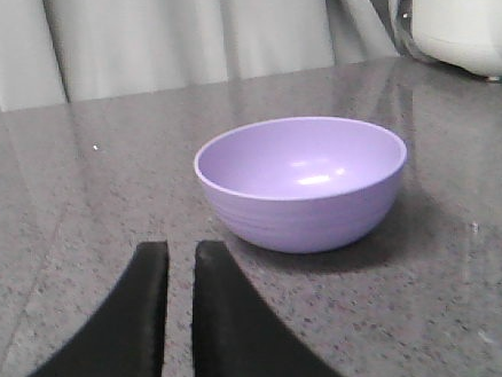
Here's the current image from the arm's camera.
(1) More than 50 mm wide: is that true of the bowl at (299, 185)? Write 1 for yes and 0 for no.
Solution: 1
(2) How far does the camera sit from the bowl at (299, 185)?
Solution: about 414 mm
